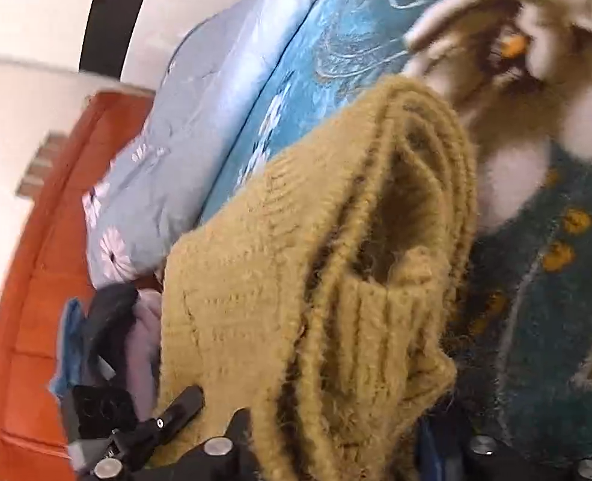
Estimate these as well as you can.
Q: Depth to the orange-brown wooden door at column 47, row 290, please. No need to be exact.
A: 101 centimeters or so.
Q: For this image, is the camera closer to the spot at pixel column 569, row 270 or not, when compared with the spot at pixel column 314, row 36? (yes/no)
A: Yes
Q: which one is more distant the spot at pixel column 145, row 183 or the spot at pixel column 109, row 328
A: The spot at pixel column 145, row 183 is the more distant one.
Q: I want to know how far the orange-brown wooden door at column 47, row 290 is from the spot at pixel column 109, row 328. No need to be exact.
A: They're about 80 centimeters apart.
